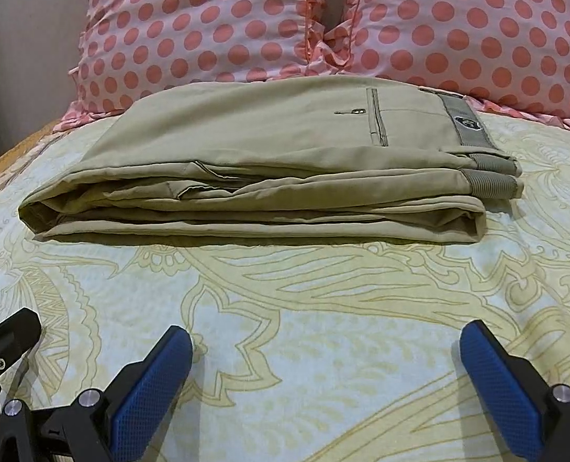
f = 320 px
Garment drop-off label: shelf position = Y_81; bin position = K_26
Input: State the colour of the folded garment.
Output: Khaki or beige
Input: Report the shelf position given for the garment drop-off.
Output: The shelf position is Y_81.
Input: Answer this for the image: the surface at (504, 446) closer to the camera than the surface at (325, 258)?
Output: Yes
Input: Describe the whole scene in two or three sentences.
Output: A folded garment lies on a bed or similar soft surface covered with a patterned sheet, with polka-dot pillows or cushions behind it. Parts of a gripper show along the lower edge of the photo.
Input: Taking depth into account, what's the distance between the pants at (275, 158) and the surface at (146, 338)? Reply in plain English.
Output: Estimated: 10.3 cm.
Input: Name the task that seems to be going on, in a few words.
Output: Folding clothing
